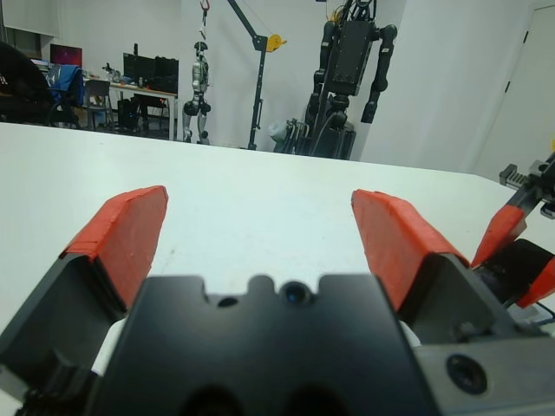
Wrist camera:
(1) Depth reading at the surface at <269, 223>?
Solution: Approximately 0.31 metres.
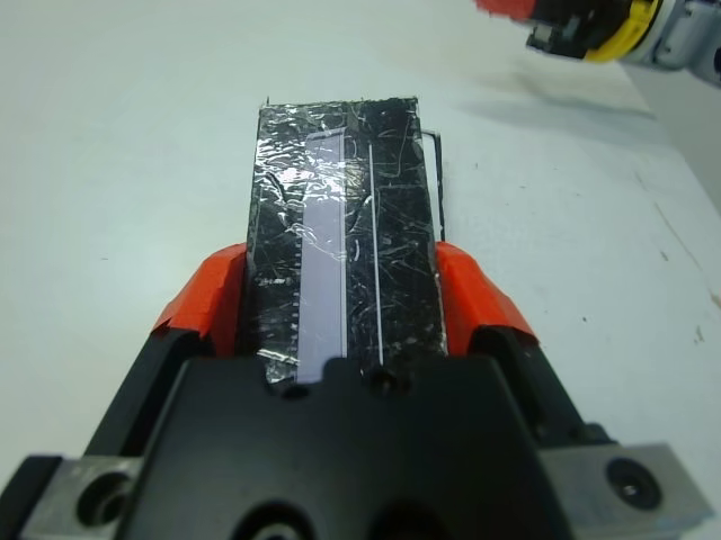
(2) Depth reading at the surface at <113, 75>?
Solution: Approximately 0.24 metres.
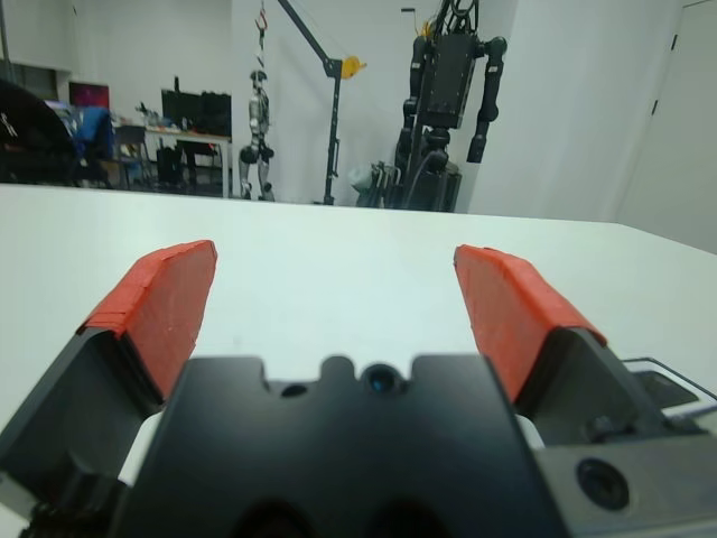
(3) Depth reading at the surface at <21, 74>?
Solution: Approximately 2.83 metres.
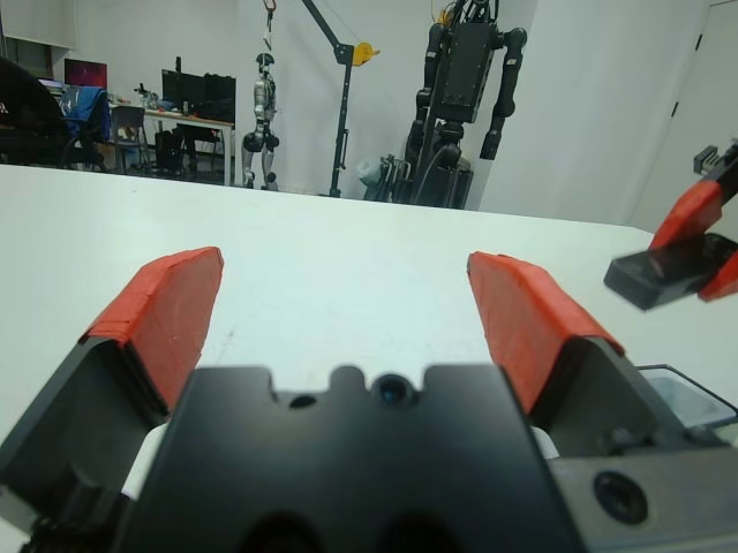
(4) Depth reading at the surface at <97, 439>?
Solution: Approximately 0.07 metres.
